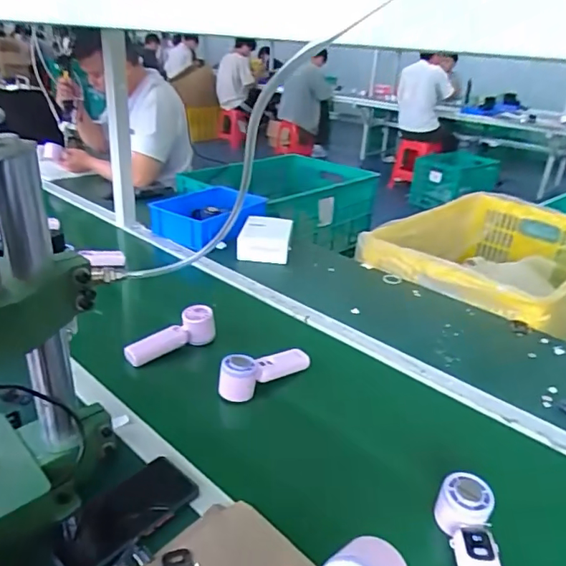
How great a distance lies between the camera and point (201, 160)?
2.009m

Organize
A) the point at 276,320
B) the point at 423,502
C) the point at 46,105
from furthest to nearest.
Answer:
1. the point at 46,105
2. the point at 276,320
3. the point at 423,502

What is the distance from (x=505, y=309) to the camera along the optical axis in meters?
1.042

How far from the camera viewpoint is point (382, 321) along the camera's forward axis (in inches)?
41.35

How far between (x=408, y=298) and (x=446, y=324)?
12.7 cm

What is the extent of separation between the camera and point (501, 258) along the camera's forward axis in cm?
166.6

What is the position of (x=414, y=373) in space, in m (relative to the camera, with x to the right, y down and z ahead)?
(0.224, 0.154, 0.845)

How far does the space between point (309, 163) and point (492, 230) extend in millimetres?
768

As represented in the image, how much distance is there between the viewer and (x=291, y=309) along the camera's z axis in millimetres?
1020

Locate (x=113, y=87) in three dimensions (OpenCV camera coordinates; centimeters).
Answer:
(-51.9, -59.9, 152.0)

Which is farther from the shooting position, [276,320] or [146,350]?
[276,320]

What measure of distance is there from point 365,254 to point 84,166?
1125 mm

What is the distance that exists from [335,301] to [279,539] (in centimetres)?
65.6

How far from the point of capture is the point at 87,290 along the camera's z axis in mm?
524

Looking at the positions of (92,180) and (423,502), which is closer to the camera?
(423,502)

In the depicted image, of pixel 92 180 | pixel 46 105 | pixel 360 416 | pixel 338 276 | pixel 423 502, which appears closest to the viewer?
pixel 423 502

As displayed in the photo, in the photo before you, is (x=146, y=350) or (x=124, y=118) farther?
(x=124, y=118)

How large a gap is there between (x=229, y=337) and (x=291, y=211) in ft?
2.767

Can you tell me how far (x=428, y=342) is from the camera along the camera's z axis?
0.974 m

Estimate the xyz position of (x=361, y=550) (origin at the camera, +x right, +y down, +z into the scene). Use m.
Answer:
(0.060, 0.203, 0.374)

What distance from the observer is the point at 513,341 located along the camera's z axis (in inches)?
37.78

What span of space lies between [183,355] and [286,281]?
364 mm

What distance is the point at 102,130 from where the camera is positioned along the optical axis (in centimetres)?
193.9
